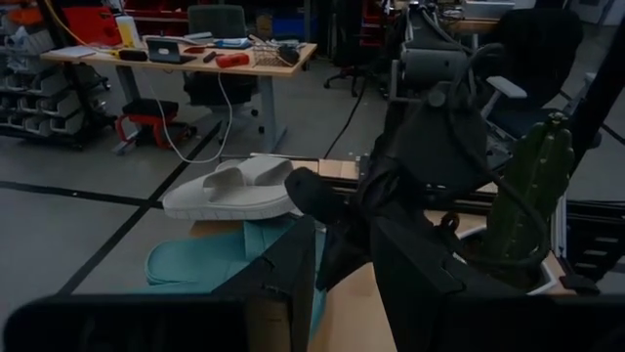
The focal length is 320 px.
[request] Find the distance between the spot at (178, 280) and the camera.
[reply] 43.7 cm
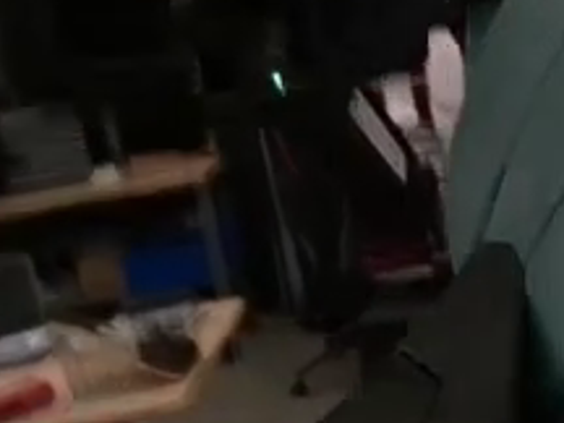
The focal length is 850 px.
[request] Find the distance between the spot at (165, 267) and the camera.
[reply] 466.5 cm
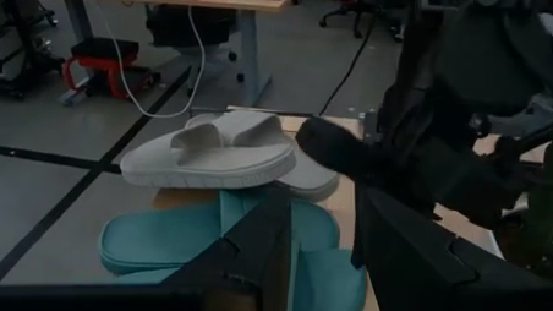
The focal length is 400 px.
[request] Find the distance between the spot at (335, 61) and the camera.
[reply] 312.3 cm
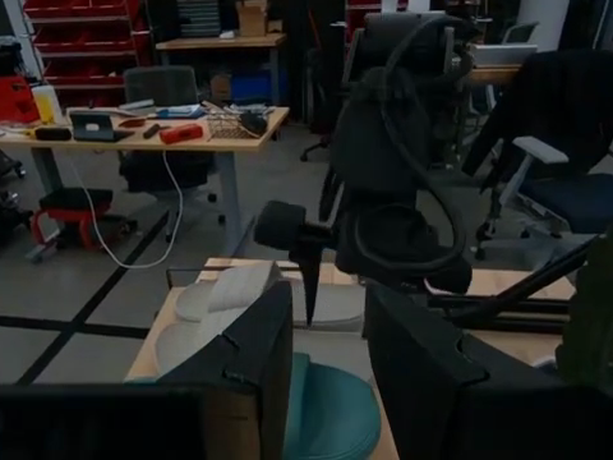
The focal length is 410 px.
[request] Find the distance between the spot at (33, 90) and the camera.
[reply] 218.1 cm
